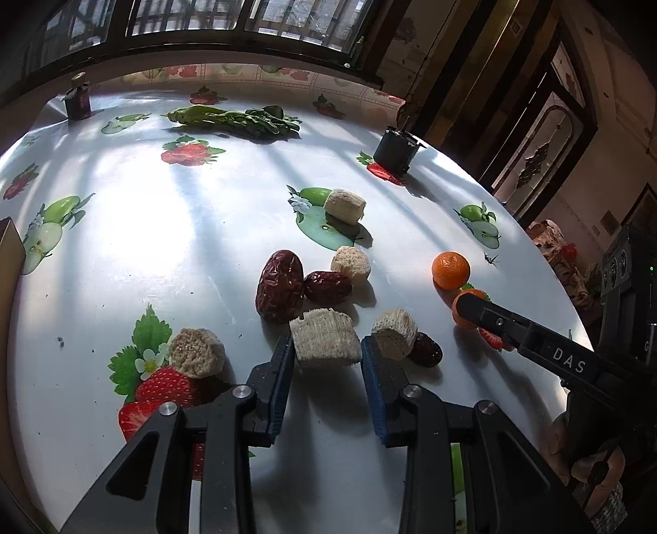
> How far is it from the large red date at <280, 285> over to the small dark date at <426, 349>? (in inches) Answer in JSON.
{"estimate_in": 3.9}
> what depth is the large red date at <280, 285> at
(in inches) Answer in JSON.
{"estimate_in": 5.0}
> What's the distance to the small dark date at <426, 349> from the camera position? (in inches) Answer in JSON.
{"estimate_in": 5.8}
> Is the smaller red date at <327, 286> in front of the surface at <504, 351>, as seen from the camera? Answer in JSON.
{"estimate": true}
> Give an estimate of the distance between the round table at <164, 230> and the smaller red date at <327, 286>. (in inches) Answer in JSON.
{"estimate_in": 4.8}
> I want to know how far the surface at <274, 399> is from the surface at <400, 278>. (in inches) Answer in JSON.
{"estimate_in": 6.0}
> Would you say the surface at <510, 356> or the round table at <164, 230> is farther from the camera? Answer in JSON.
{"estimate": "surface at <510, 356>"}
